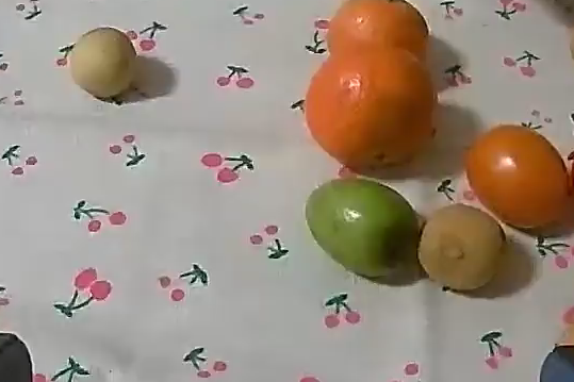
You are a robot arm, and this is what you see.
<question>If this photo were cut into a left photo and a right photo, which one, left or right, would the small tan fruit seen at x=99, y=64 mostly be missing from?</question>
<answer>right</answer>
<question>Starting at the middle of the photo, does the path to the small tan fruit seen at x=99, y=64 head away from or towards the left border?</question>
<answer>towards</answer>
